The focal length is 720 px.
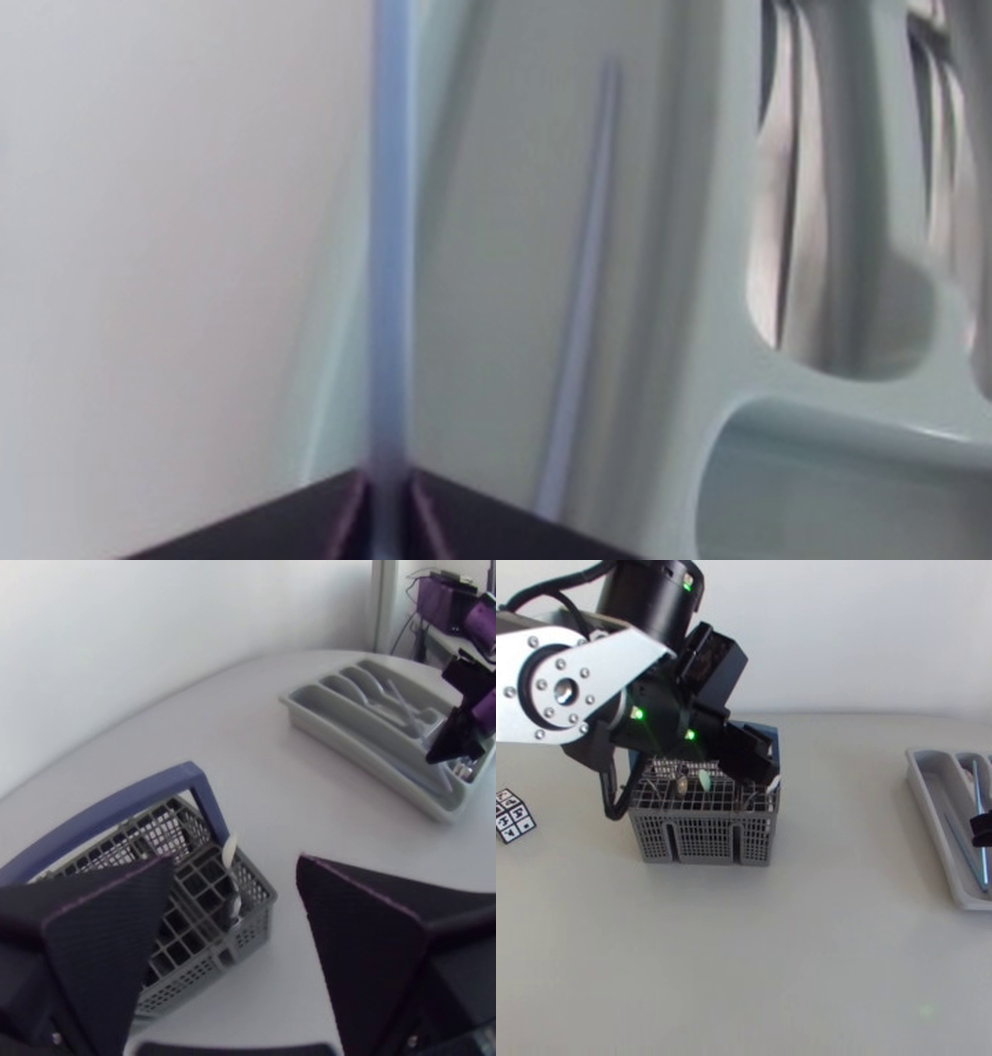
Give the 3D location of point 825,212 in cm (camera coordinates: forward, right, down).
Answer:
(20.6, 10.3, -2.1)

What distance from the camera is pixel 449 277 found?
20.0 centimetres

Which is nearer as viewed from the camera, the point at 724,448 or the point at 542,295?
the point at 724,448

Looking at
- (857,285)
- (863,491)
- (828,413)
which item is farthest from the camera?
(857,285)

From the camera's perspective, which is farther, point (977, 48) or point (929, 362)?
point (977, 48)

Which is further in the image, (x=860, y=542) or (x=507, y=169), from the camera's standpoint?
(x=507, y=169)

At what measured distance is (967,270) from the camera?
0.204 meters

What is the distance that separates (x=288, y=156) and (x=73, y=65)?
10.0 centimetres

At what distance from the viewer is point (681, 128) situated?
197 mm

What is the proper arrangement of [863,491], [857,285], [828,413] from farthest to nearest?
[857,285] > [863,491] > [828,413]

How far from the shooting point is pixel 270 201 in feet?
0.679

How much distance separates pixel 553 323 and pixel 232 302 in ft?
0.301

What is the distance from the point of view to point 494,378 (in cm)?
19.1

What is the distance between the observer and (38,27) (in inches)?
9.04

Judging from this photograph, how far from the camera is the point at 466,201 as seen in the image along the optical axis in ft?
0.679

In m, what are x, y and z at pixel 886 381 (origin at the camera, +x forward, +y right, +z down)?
(0.150, 0.093, 0.023)

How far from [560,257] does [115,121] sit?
154 millimetres

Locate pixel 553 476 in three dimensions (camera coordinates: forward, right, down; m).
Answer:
(0.181, 0.016, 0.050)

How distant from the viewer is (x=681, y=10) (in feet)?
0.732

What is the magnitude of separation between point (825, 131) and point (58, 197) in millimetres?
253

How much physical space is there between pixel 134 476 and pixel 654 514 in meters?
0.140

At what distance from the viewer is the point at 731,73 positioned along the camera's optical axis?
166 mm

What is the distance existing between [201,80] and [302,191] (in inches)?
2.32
